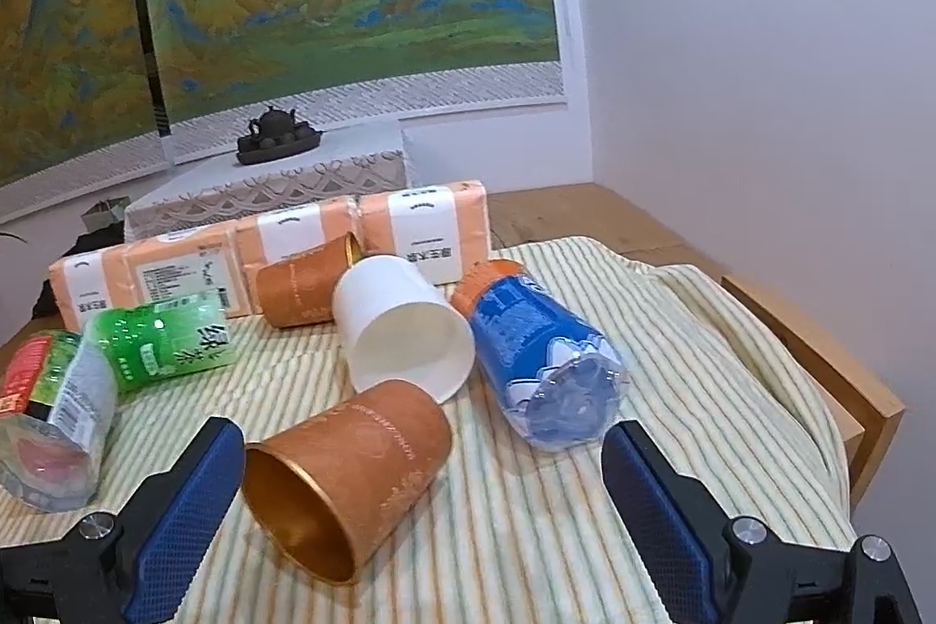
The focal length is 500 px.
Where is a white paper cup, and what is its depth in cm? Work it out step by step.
Location: (398, 330)
Opposite edges: (343, 345), (460, 314)
Size in the image = √((460 − 343)² + (345 − 314)²) = 121 px
Actual size ≈ 6.9 cm
Distance from the camera = focal length × actual size ÷ size in the image = 500 × 6.9 ÷ 121 = 28.5 cm
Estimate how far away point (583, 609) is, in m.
0.16
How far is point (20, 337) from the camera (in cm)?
128.5
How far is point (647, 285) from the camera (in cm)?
41.6
